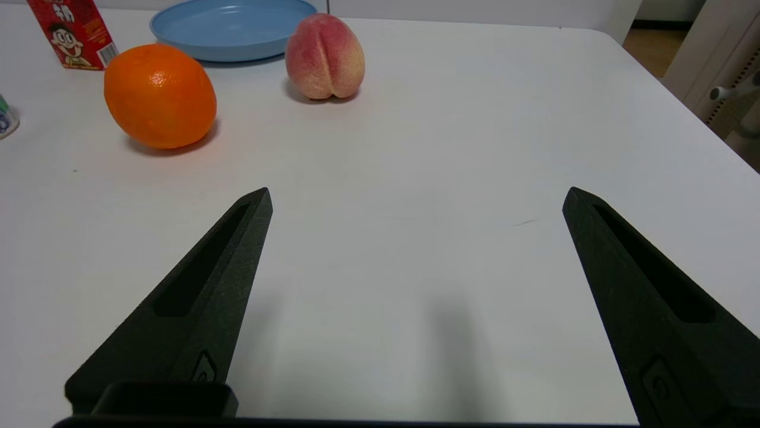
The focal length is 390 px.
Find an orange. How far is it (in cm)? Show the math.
Position in the image: (159, 94)
Endpoints: (112, 115), (208, 77)
Size in pixels = √((208 − 112)² + (115 − 77)²) = 103 px
Physical size ≈ 7.3 cm
Distance = focal length × physical size ÷ size in pixels = 390 × 7.3 ÷ 103 = 27.6 cm
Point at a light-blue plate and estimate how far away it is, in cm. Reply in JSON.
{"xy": [222, 30], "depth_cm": 49.7}
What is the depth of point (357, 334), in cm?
20.3
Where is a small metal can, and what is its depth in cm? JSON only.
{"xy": [9, 119], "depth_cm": 32.5}
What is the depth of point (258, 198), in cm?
11.2
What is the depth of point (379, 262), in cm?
23.7
